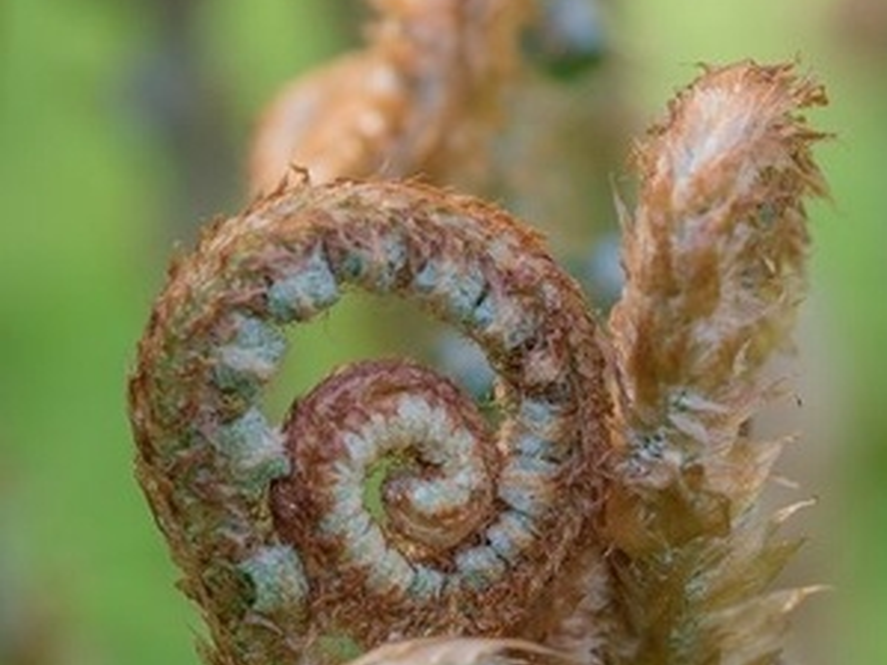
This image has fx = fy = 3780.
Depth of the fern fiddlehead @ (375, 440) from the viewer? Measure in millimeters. I'd say 223 millimeters.
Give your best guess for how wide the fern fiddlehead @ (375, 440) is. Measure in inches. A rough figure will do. 1 inch
